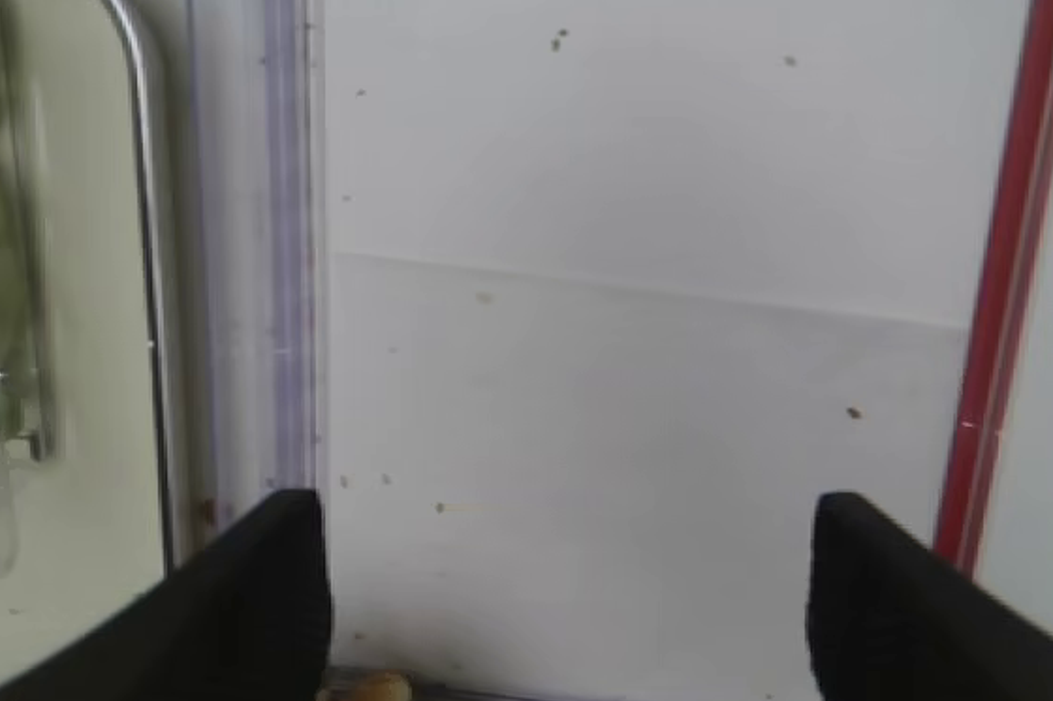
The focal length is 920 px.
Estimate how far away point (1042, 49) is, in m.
0.19
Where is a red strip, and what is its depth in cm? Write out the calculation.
Position in the image: (1006, 262)
Edges: (990, 223), (1042, 232)
Size in the image = sqrt((1042 - 990)**2 + (232 - 223)**2) = 53 px
Real size ~ 1.1 cm
Depth = focal length * real size / size in the image = 920 * 1.1 / 53 = 19.1 cm
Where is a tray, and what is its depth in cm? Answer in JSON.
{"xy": [145, 171], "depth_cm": 21.4}
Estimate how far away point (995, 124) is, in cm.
19.8
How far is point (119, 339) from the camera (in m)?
0.23
